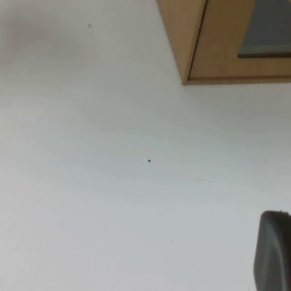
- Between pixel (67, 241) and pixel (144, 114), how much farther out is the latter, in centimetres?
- My estimate is 10.2 centimeters.
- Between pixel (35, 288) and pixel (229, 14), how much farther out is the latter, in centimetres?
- My estimate is 10.7 centimeters.
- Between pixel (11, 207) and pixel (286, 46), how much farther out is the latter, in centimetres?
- My estimate is 9.5 centimeters.
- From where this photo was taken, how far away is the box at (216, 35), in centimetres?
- 42.0 centimeters, roughly.
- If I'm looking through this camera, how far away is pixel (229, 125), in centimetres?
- I'd say 42.0 centimeters.
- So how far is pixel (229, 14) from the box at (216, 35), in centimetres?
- It comes to 2.4 centimeters.
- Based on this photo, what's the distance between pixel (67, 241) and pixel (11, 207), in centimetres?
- roughly 5.6 centimeters
